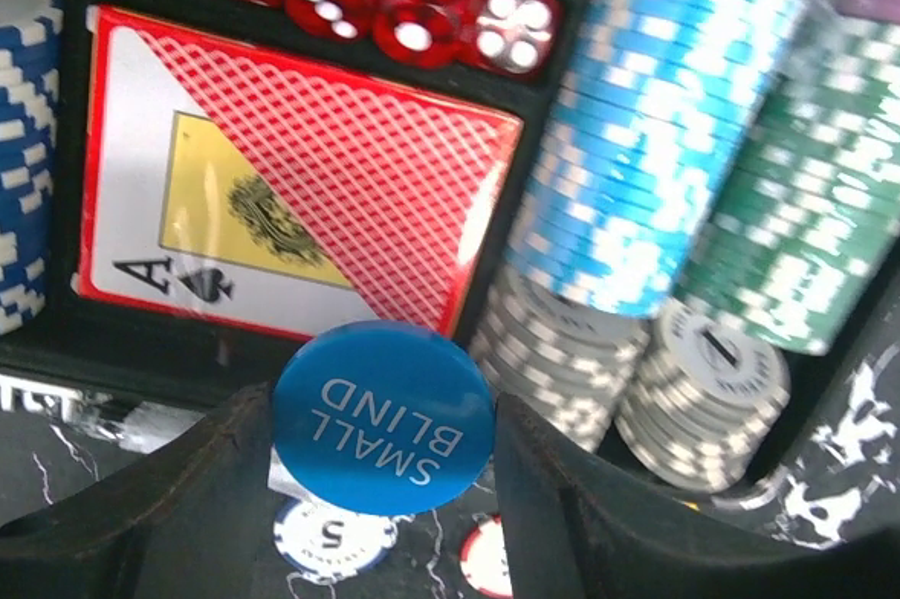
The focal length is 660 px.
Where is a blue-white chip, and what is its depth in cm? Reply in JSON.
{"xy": [333, 541], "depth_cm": 22.7}
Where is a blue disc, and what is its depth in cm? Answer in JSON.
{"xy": [382, 396], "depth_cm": 14.0}
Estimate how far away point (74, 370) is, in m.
0.150
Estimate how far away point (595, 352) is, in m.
0.150
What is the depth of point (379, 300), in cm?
16.1
